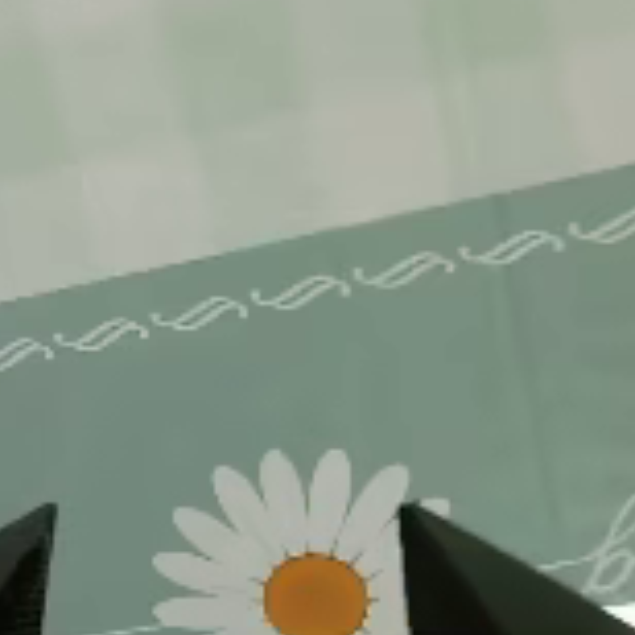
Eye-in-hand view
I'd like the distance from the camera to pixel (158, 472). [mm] 341 millimetres.
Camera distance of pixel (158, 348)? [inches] 13.1 inches.
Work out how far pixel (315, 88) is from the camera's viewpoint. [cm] 31.7 centimetres.
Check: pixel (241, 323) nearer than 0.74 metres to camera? Yes.
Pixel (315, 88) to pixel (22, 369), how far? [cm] 14.2 centimetres.
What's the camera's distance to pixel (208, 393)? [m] 0.336 metres.
